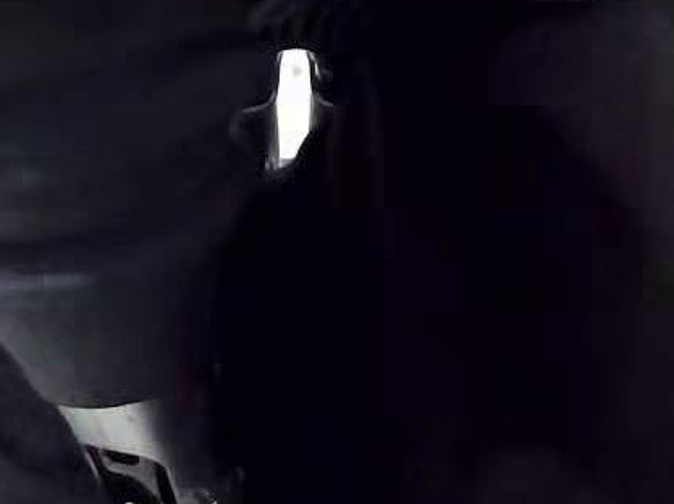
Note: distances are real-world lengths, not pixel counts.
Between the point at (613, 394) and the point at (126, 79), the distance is 9.1 cm.
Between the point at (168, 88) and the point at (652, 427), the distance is 9.2 cm.
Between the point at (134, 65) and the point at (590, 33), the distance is 9.8 cm.
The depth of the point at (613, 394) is 9.0 cm.
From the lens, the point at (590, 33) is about 10.9 cm away.
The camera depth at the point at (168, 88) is 4.7 cm.
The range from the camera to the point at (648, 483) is 8.4 cm.
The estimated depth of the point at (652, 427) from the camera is 8.7 cm.
